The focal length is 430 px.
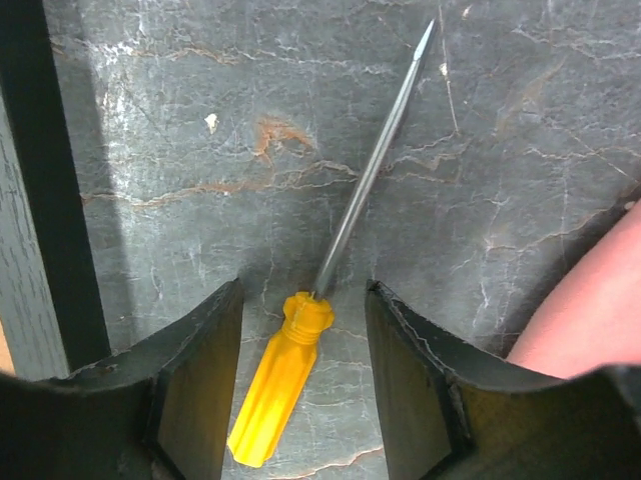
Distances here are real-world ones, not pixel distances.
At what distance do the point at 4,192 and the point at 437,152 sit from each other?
127 millimetres

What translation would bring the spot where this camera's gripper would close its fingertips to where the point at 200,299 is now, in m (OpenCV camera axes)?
(-0.037, 0.004, 0.004)

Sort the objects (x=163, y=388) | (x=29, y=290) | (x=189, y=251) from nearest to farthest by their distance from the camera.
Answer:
(x=163, y=388), (x=29, y=290), (x=189, y=251)

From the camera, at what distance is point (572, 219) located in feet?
0.485

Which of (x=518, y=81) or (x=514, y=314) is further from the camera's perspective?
(x=514, y=314)

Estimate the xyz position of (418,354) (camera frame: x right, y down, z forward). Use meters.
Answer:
(0.019, 0.022, 0.084)

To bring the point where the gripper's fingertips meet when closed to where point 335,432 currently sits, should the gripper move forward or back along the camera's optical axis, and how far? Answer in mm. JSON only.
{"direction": "forward", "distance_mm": 25}

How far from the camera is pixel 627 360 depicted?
0.143 meters

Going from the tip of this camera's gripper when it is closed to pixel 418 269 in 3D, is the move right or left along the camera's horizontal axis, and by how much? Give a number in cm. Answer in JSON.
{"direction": "right", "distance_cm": 4.0}

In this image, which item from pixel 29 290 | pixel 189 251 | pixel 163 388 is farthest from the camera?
pixel 189 251

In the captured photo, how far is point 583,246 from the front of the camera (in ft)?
0.496

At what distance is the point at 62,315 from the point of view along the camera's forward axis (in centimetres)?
13.0

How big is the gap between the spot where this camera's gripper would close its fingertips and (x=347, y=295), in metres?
0.016

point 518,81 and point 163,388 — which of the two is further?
point 518,81

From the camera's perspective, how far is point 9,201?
11.6cm

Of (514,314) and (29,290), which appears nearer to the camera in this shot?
(29,290)

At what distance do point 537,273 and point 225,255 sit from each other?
109 mm

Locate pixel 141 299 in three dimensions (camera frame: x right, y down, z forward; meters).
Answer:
(-0.064, 0.021, 0.153)

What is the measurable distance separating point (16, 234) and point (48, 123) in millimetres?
34

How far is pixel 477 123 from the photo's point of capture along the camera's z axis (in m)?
0.137

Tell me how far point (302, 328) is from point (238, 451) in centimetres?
5.4

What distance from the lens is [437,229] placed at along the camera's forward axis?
5.81 inches

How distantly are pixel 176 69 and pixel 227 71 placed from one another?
0.015 metres

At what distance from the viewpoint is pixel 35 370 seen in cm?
13.4

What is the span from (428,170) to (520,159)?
3.0 cm

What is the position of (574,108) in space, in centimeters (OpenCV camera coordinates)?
(7.9, -4.1, 13.6)

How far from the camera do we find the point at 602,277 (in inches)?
5.55
